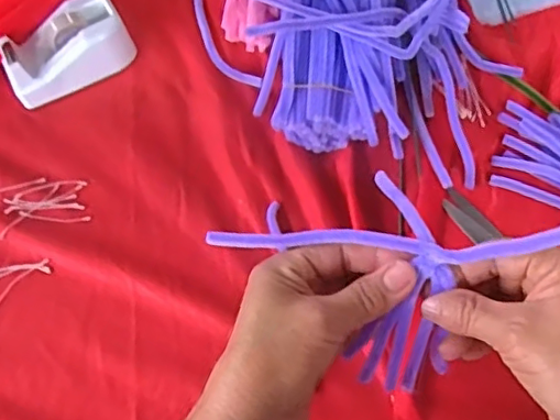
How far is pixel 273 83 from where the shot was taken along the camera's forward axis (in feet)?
1.612

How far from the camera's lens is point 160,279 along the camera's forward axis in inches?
18.57

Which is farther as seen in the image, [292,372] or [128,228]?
[128,228]

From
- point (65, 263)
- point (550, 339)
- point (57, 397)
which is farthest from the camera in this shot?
point (65, 263)

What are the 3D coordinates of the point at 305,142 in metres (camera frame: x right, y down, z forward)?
(0.021, -0.052, 0.487)

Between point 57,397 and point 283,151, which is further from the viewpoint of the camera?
point 283,151

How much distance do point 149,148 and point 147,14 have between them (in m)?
0.128

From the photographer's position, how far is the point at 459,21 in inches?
18.91

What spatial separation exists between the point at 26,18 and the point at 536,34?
0.417m

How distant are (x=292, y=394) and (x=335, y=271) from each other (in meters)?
0.072

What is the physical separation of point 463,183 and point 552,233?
0.204m

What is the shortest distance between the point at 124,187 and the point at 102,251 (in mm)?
54

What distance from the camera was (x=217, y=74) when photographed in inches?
20.61

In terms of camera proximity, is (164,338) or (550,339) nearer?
(550,339)

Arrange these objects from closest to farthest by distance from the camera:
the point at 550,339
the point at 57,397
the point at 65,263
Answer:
the point at 550,339 → the point at 57,397 → the point at 65,263

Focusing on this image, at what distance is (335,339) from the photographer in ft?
0.984

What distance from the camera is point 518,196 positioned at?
18.10 inches

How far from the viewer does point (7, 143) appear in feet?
1.746

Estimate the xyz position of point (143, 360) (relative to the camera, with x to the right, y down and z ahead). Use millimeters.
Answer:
(-94, 105, 448)

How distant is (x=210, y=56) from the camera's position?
0.525 m

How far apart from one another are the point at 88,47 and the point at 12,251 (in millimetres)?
170

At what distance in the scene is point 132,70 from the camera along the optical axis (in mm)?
535

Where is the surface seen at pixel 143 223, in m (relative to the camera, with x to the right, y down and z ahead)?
(-0.104, 0.010, 0.493)
